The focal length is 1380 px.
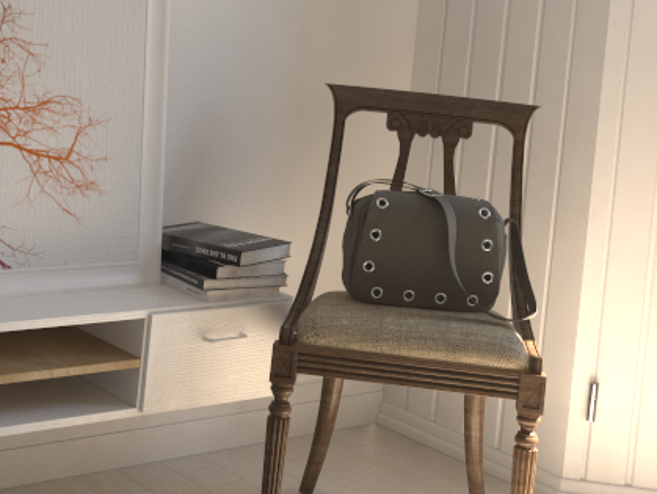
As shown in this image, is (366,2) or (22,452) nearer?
(22,452)

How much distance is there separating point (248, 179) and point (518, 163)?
646 mm

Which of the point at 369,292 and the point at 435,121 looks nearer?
the point at 369,292

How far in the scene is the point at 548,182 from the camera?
3.26 meters

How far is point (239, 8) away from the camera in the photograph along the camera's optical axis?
3.16 meters

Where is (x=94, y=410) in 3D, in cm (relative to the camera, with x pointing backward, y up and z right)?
(-276, -31, -45)

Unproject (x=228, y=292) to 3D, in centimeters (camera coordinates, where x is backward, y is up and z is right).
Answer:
(-291, -9, -21)

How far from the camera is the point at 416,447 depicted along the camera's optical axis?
356 cm

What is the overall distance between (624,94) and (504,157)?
36 centimetres

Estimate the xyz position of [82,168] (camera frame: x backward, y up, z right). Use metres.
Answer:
(-2.83, 0.16, -0.50)

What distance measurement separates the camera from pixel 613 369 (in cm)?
323

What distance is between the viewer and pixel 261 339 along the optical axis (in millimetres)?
2966

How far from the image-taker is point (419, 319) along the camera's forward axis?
277 centimetres

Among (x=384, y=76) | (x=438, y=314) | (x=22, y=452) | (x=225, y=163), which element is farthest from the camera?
(x=384, y=76)

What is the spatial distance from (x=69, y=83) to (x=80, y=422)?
0.66m

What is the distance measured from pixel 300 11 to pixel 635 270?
979 millimetres

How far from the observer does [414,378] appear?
107 inches

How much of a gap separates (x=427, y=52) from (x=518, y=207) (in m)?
0.64

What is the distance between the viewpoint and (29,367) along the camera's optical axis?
265 centimetres

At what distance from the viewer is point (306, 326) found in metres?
2.72

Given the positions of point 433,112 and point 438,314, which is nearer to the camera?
point 438,314

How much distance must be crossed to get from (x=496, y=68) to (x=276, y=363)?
1035 millimetres

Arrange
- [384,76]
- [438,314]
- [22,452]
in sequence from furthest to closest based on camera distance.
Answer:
[384,76] > [22,452] > [438,314]
